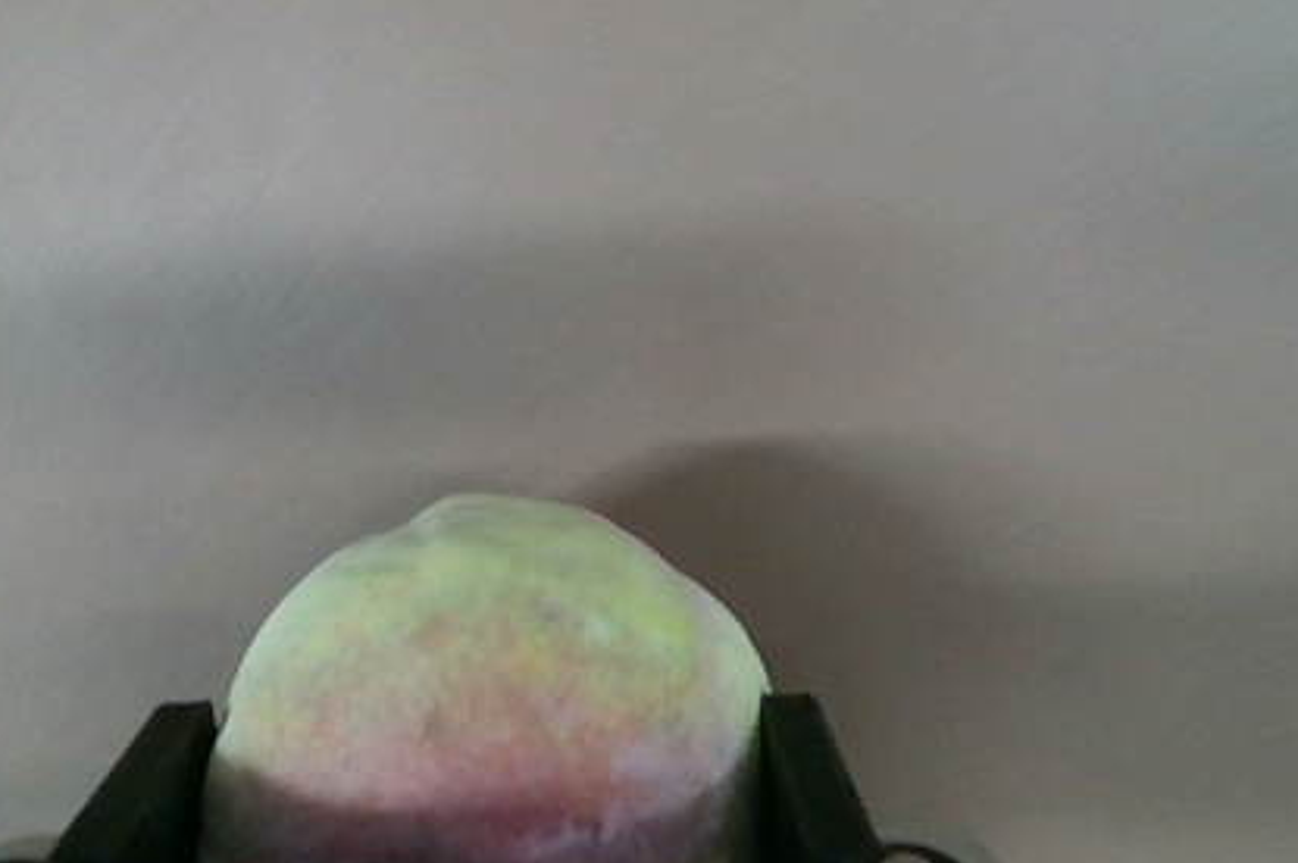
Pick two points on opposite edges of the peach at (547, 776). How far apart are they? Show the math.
Actual span ≈ 6.0 cm
Edges: (212, 767), (752, 783)
Span in the image = √((752 - 212)² + (783 - 767)²) = 540 px
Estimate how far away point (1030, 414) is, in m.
0.184
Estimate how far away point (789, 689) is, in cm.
19.7
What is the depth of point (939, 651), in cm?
19.0
